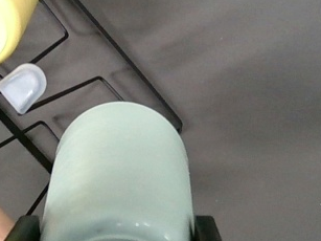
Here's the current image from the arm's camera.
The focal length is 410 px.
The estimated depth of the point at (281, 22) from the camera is 0.33 m.
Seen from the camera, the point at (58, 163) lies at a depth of 0.18 m.
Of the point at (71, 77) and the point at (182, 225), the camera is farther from the point at (71, 77).
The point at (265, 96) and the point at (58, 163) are 0.23 m apart.
